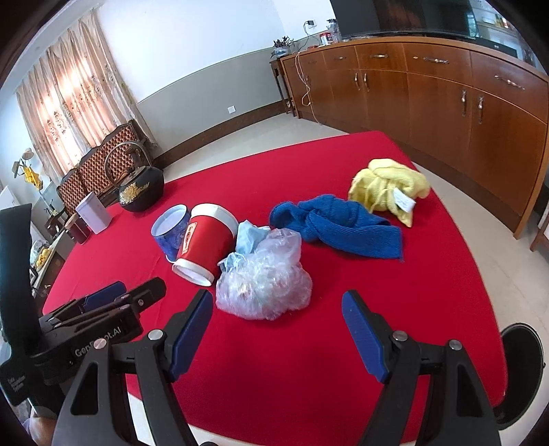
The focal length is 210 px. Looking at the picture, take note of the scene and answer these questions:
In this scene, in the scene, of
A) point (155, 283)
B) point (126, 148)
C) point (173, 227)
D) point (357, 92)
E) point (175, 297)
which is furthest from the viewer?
point (126, 148)

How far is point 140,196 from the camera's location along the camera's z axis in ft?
1.434

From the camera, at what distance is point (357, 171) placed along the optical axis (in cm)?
31.6

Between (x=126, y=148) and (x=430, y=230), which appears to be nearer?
(x=430, y=230)

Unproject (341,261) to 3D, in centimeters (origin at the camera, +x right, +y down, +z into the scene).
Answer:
(6.8, 2.6, 21.1)

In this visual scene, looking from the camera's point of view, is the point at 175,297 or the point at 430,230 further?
the point at 175,297

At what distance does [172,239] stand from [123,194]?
313 millimetres

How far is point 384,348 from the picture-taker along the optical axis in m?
0.067

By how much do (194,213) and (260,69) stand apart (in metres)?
2.740

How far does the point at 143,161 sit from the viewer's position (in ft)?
6.160

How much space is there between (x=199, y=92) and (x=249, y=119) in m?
0.777

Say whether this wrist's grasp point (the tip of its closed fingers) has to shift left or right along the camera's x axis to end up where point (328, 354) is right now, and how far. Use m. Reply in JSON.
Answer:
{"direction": "right", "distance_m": 0.041}

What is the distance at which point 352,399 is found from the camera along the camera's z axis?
11.8cm

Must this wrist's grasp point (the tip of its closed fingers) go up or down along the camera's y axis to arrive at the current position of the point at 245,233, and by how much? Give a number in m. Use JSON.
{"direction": "up", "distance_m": 0.040}

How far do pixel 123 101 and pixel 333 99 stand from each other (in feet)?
7.846

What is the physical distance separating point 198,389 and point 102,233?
626mm

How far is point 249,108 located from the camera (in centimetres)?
235.9

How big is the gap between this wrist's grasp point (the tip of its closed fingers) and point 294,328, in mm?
69

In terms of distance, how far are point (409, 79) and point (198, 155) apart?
2.207 m

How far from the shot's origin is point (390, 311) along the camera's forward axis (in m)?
0.158

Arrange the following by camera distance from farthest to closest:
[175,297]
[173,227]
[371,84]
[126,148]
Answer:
[126,148] > [371,84] > [173,227] > [175,297]

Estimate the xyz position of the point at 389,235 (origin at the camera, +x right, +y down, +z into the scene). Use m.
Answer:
(0.114, -0.001, 0.193)

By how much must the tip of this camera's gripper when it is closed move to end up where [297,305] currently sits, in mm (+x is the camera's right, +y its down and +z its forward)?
(18, 26, 55)

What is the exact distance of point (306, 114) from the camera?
1.945 metres

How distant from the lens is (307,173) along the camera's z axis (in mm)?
352

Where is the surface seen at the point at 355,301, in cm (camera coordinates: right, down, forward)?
(4.1, 3.3, 10.0)

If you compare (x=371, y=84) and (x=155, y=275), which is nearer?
(x=155, y=275)
